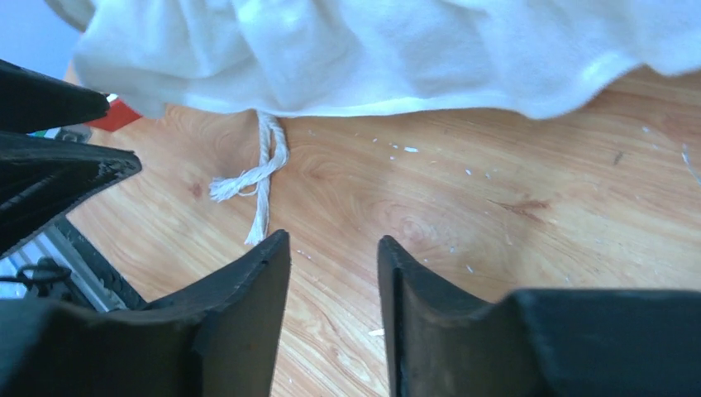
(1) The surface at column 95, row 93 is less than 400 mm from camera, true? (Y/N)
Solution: Y
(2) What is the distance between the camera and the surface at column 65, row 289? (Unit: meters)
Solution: 0.383 m
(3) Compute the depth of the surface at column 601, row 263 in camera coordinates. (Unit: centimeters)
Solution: 16.6 cm
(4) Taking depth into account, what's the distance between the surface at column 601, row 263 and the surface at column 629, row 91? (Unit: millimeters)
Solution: 85 mm
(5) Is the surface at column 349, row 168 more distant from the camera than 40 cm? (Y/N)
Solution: N
